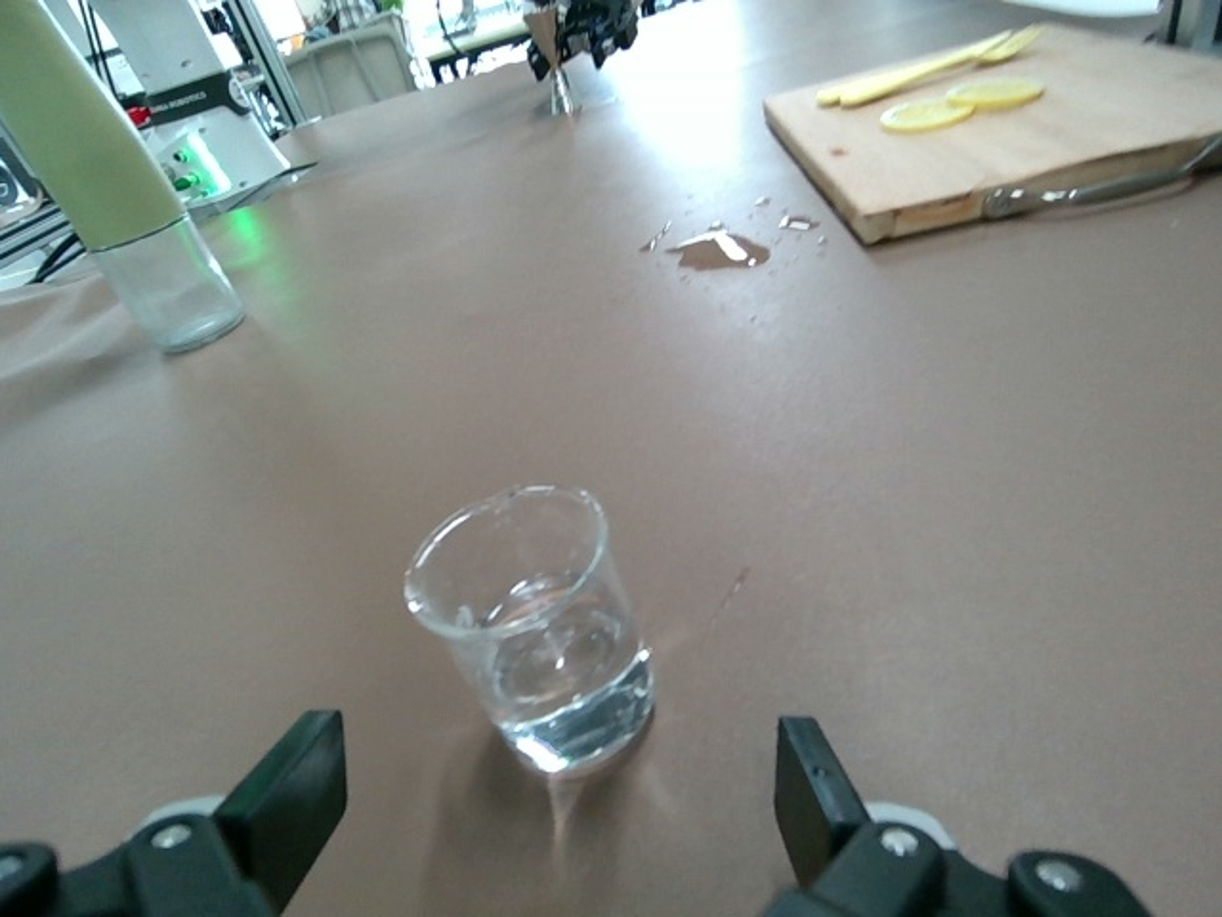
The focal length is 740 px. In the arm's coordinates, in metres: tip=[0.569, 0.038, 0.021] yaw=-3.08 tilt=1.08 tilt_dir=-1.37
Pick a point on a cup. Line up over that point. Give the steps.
Cup: at (537, 631)
Spot straight below the gripper: (602, 797)
Offset right in the image ≈ 0.000 m
Offset up in the image ≈ 0.010 m
Image right, in the arm's axes = (cos(yaw), sin(yaw)) = (cos(-3.08), sin(-3.08)) = (-0.998, -0.062)
Image up, in the arm's axes = (-sin(yaw), cos(yaw)) = (0.062, -0.998)
Move = offset right · image right + offset up · image up = 0.000 · (-0.998, -0.062) + 0.010 · (0.062, -0.998) = (0.001, -0.010) m
Target = tip + move = (0.569, 0.038) + (0.001, -0.010) = (0.570, 0.028) m
Length of the move = √(0.001² + (-0.010)²) = 0.010 m
Lined up already (within 0.02 m)? 0.010 < 0.02, so yes
